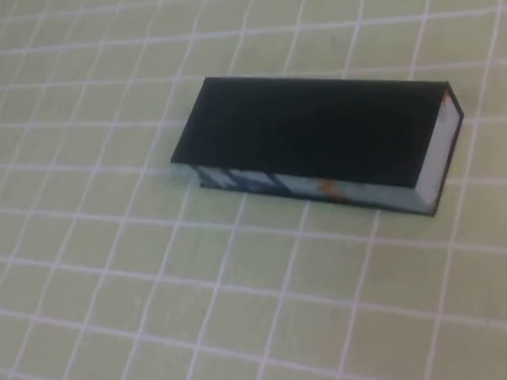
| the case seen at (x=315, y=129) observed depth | 423mm |
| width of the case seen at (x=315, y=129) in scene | 73mm |
